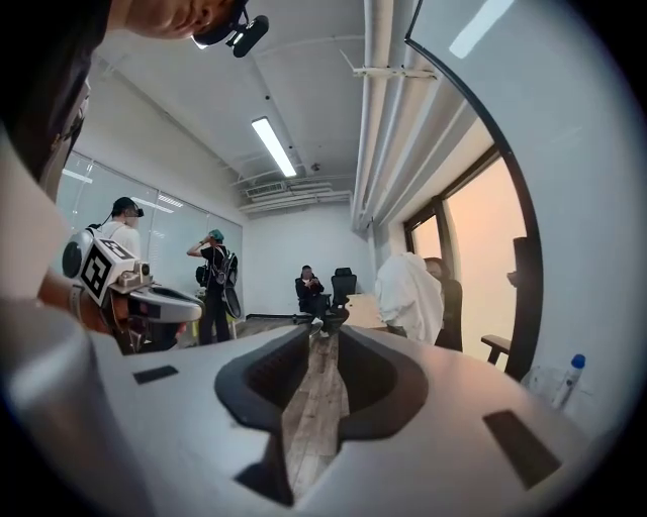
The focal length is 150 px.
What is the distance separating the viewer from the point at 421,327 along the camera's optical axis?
646 millimetres

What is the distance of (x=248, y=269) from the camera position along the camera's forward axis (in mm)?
3483

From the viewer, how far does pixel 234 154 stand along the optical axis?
2378mm

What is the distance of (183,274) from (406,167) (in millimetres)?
3280

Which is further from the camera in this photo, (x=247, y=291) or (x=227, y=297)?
(x=247, y=291)

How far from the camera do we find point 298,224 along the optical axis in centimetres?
350.0

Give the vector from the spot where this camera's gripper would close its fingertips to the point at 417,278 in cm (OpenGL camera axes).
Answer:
(52.2, -8.4, -64.2)

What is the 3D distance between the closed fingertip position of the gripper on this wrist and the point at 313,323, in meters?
2.299

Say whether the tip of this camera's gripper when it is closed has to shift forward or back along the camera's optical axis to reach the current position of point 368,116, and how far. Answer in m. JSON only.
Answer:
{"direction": "forward", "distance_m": 0.604}

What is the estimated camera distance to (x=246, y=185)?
3.291 meters

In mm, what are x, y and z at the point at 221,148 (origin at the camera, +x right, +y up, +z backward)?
(-1814, 1892, -2167)

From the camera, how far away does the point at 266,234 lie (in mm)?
3562

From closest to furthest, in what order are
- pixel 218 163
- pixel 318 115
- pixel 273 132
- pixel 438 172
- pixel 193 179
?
1. pixel 438 172
2. pixel 273 132
3. pixel 318 115
4. pixel 193 179
5. pixel 218 163

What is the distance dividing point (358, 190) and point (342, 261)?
1823 mm

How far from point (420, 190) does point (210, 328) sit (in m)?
2.833

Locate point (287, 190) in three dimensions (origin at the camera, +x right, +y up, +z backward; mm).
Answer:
(-748, 1368, -3157)

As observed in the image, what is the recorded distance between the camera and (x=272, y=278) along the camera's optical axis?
3.390m

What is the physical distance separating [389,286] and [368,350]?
2.570ft

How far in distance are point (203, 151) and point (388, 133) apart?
3.241 m

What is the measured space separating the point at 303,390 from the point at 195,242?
2697 millimetres

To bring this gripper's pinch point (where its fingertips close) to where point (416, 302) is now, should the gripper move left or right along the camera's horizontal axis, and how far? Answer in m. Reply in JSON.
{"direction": "right", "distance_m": 0.475}

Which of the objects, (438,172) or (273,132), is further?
(273,132)

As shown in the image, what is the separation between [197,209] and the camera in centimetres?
223.6

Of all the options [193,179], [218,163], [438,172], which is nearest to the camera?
[438,172]

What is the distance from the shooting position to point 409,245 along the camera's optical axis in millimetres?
2135

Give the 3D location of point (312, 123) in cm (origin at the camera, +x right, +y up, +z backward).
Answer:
(-13.7, 195.0, -190.0)

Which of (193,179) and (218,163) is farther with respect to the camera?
(218,163)
